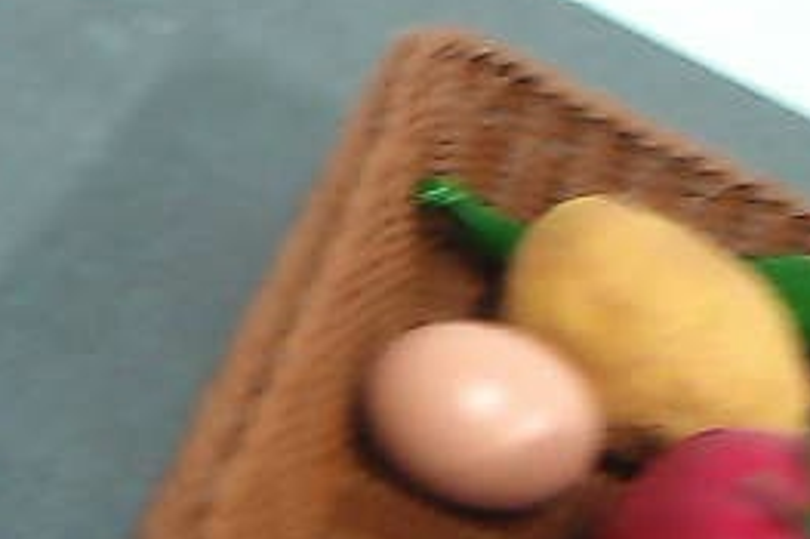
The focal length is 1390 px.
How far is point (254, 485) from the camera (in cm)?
25.8
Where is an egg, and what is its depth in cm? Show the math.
Pixel: (481, 414)
Endpoints: (368, 376), (599, 453)
Span in pixels = √((599 − 368)² + (453 − 376)²) = 243 px
Physical span ≈ 6.0 cm
Distance from the camera = focal length × physical span / span in pixels = 1390 × 6.0 / 243 = 34.3 cm
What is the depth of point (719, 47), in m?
0.716
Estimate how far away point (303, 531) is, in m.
0.307
